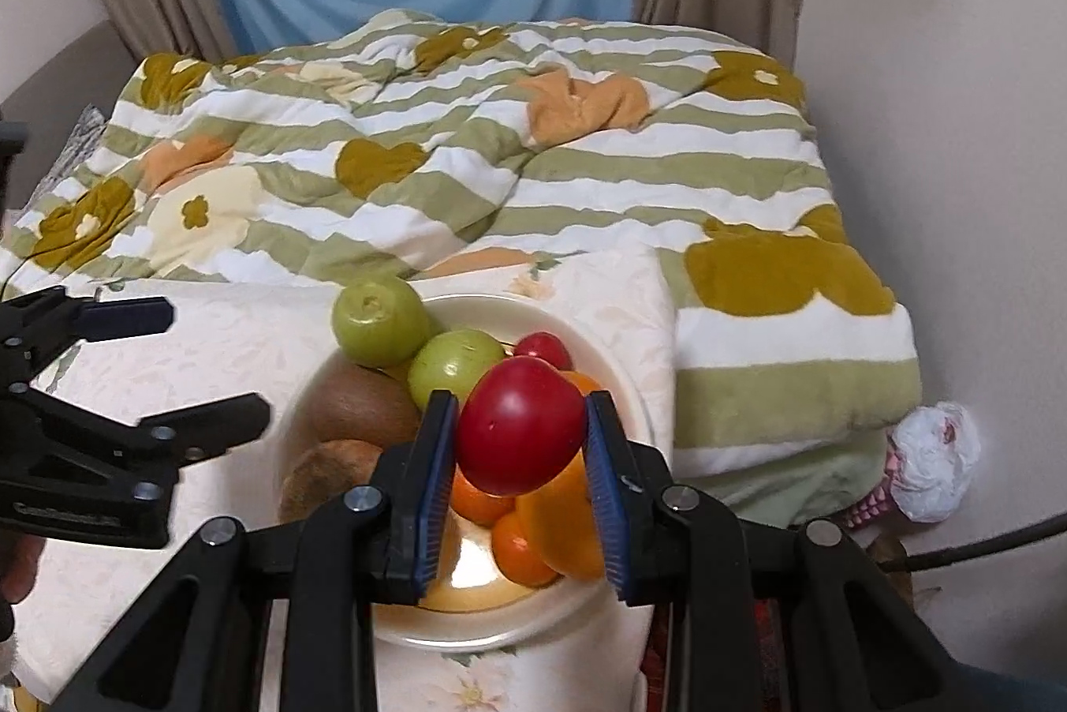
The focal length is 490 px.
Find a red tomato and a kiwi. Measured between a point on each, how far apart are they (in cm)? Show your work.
Red tomato: pixel (522, 421), depth ≈ 10.1 cm
Kiwi: pixel (333, 467), depth ≈ 19.2 cm
Offset across the image ≈ 9.6 cm
Depth offset = 19.2 - 10.1 = 9.1 cm
Straight-line distance = √(offset across the image² + depth offset²) = √(9.6² + 9.1²) = 13.2 cm
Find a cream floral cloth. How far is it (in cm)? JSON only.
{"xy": [548, 702], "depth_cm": 16.6}
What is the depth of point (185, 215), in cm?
72.6
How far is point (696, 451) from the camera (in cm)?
40.0
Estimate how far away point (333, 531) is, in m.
0.066
